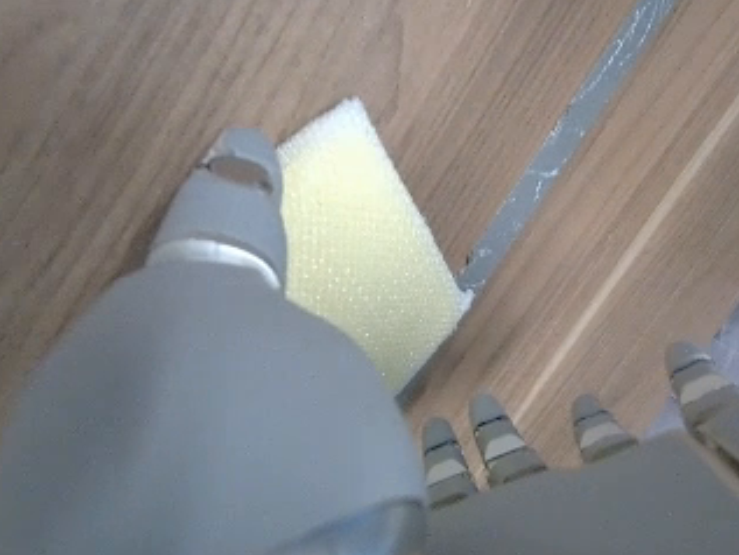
<question>Find the sponge and give the pixel.</question>
<answer>[369, 264]</answer>
<question>does the spot at pixel [339, 47] sit further than 300 millimetres away from the lens
Return a boolean.</question>
<answer>False</answer>
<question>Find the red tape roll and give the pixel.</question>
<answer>Not in the image</answer>
